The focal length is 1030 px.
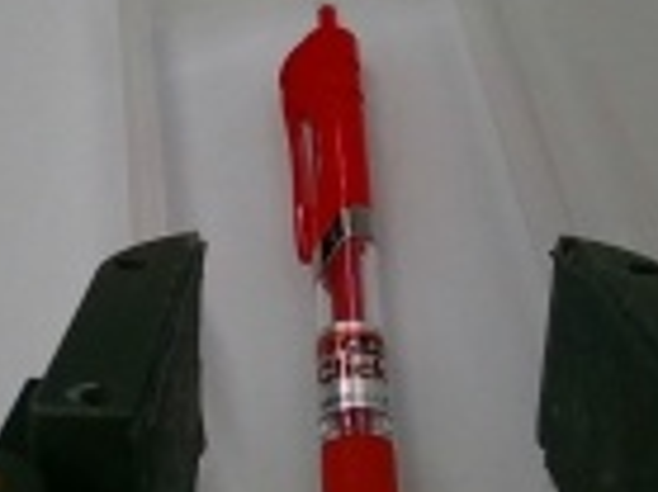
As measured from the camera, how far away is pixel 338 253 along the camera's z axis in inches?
7.06

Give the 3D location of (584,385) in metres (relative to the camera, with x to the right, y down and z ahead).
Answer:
(0.023, 0.013, 0.094)

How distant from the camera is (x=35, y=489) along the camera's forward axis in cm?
6.9

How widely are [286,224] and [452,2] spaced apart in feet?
0.211

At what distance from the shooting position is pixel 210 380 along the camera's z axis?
18.2cm

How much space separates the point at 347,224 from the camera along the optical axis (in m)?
0.182

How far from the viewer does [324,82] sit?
0.650ft

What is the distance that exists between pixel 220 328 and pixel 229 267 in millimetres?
13

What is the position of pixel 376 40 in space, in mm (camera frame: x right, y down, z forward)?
(10, -44, 219)

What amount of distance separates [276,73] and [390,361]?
0.233 ft

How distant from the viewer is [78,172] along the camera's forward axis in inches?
8.21

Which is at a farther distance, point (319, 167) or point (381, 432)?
point (319, 167)

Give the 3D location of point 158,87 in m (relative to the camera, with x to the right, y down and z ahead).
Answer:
(-0.037, -0.034, 0.218)

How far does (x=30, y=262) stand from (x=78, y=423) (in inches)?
5.22

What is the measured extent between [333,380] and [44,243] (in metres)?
0.070

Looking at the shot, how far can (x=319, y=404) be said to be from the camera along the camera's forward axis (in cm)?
17.7

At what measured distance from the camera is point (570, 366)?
0.098m

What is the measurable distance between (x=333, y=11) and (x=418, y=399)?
8.2 cm

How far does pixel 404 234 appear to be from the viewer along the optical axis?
19.3 cm
